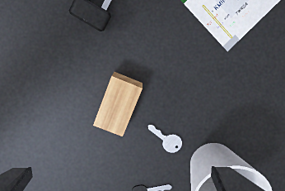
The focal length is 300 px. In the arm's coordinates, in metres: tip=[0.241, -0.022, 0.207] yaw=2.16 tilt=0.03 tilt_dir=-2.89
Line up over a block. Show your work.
Block: pixel (118, 103)
Where the gripper would land: (134, 75)
Error right in the picture ≈ -0.018 m
Error up in the picture ≈ -0.027 m
Picture right, in the arm's axes = (cos(yaw), sin(yaw)) = (cos(2.16), sin(2.16)) = (-0.556, 0.831)
Picture up, in the arm's axes = (-sin(yaw), cos(yaw)) = (-0.831, -0.556)
Move = error right × picture right + error up × picture up = -0.018 × (-0.556, 0.831) + (-0.027) × (-0.831, -0.556) = (0.032, 0.000) m
New position = tip + move = (0.241, -0.022) + (0.032, 0.000) = (0.273, -0.022) m
Distance to move = √(0.032² + 0.000²) = 0.032 m
Already lined up (within 0.02 m)? 0.032 ≥ 0.02, so no
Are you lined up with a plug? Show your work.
Plug: pixel (91, 10)
Where the gripper would land: (134, 75)
Error right in the picture ≈ -0.044 m
Error up in the picture ≈ 0.074 m
Picture right, in the arm's axes = (cos(yaw), sin(yaw)) = (cos(2.16), sin(2.16)) = (-0.556, 0.831)
Picture up, in the arm's axes = (-sin(yaw), cos(yaw)) = (-0.831, -0.556)
Move = error right × picture right + error up × picture up = -0.044 × (-0.556, 0.831) + 0.074 × (-0.831, -0.556) = (-0.037, -0.078) m
New position = tip + move = (0.241, -0.022) + (-0.037, -0.078) = (0.204, -0.100) m
Distance to move = √((-0.037)² + (-0.078)²) = 0.086 m
Lined up (within 0.02 m)? 0.086 ≥ 0.02, so no
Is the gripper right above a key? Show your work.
Key: pixel (167, 140)
Where the gripper would land: (134, 75)
Error right in the picture ≈ 0.042 m
Error up in the picture ≈ -0.083 m
Picture right, in the arm's axes = (cos(yaw), sin(yaw)) = (cos(2.16), sin(2.16)) = (-0.556, 0.831)
Picture up, in the arm's axes = (-sin(yaw), cos(yaw)) = (-0.831, -0.556)
Move = error right × picture right + error up × picture up = 0.042 × (-0.556, 0.831) + (-0.083) × (-0.831, -0.556) = (0.046, 0.081) m
New position = tip + move = (0.241, -0.022) + (0.046, 0.081) = (0.287, 0.059) m
Distance to move = √(0.046² + 0.081²) = 0.093 m
Lined up (within 0.02 m)? 0.093 ≥ 0.02, so no
